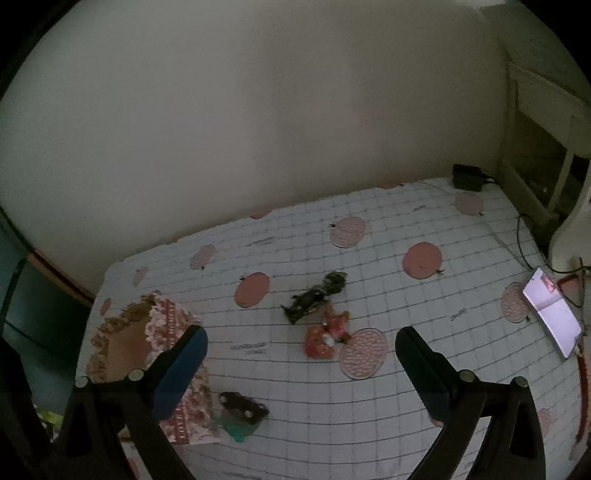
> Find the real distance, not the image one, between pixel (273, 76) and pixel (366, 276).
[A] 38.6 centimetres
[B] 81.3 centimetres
[A]
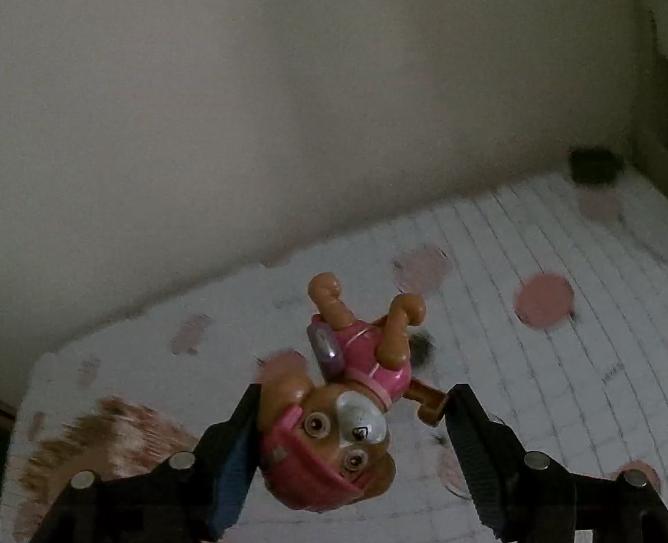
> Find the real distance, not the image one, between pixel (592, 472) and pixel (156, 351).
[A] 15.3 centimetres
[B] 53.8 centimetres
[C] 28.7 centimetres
[B]
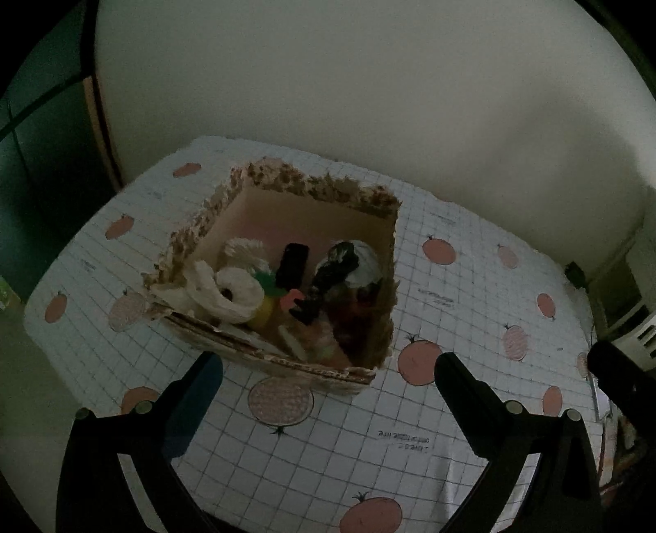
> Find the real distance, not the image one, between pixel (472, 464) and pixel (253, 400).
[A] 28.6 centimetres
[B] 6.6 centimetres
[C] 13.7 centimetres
[A]
